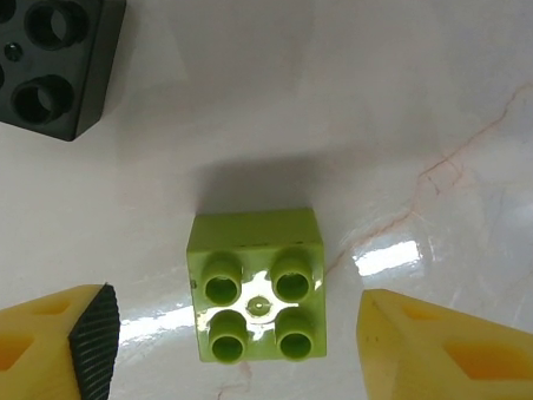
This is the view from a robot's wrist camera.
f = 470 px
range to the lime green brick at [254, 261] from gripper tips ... 14 mm.
